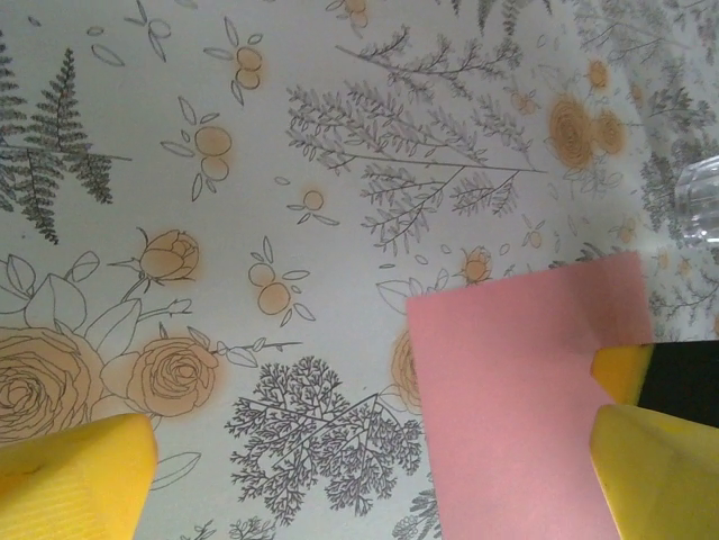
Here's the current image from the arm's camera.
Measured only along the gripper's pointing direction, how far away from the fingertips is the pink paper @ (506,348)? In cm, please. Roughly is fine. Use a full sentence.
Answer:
Depth-wise, along the approach, the pink paper @ (506,348) lies in front of the fingers by 11 centimeters.
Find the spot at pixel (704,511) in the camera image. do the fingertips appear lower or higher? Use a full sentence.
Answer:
The fingertips are higher in the camera image.
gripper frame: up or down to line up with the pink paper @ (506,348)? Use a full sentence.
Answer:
For pointing at the pink paper @ (506,348), the required vertical shift in gripper coordinates is down.
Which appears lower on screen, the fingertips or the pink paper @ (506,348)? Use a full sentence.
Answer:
In the image, the fingertips appear lower than the pink paper @ (506,348).
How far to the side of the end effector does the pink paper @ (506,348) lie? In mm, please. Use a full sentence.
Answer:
The arm's lateral step to align the jaws with the pink paper @ (506,348) is 71 millimeters right.
